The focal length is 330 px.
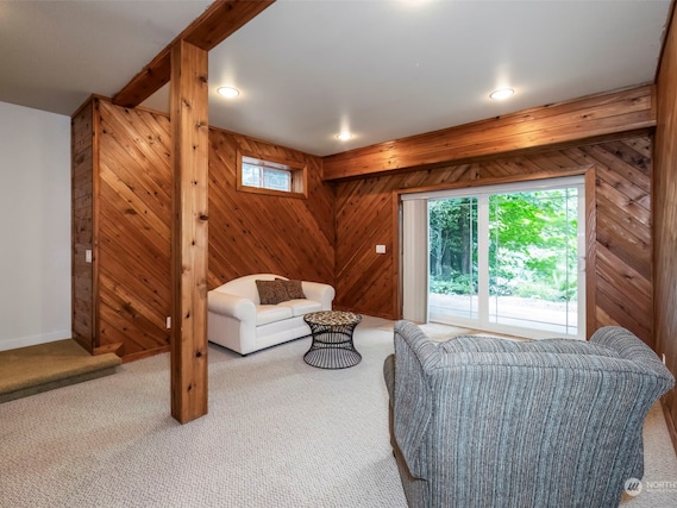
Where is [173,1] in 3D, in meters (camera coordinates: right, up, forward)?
(-0.96, 1.46, 1.91)

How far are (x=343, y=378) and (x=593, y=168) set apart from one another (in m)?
3.31

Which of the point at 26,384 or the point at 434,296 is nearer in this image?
the point at 26,384

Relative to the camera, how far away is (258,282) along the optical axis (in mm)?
4245

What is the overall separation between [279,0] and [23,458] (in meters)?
3.00

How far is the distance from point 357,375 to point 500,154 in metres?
2.86

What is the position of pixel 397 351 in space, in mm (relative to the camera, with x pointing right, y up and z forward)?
(255, -422, 1440)

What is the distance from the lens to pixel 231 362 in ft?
11.0

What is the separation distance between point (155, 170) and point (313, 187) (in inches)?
96.3

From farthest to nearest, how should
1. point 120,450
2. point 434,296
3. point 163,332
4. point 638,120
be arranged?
point 434,296
point 163,332
point 638,120
point 120,450

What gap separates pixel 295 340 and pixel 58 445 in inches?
94.9

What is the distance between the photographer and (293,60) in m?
2.57

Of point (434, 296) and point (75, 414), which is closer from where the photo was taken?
point (75, 414)

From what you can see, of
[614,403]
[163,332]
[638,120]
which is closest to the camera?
[614,403]

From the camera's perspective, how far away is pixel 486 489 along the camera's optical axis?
3.59ft

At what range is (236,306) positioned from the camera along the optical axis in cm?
338

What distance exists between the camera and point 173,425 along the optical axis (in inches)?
86.5

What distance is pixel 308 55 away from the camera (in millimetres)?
2510

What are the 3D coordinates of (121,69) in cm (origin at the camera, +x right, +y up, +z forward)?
(-176, 149, 265)

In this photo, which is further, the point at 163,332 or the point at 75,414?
the point at 163,332

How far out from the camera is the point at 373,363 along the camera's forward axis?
3376 millimetres

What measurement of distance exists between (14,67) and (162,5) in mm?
1613

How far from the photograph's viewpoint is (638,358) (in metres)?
1.07
